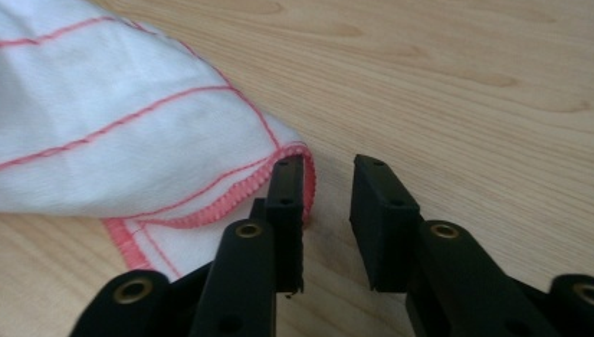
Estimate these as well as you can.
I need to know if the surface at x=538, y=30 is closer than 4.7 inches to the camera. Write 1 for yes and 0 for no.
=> 0
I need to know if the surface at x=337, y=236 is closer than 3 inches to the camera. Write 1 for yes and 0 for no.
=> 0
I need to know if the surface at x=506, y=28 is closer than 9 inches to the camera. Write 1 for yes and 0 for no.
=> 1
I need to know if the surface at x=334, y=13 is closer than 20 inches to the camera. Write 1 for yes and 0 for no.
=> 1
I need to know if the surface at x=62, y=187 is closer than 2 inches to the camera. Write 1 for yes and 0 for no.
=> 0
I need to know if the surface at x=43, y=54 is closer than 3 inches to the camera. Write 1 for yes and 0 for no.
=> 0
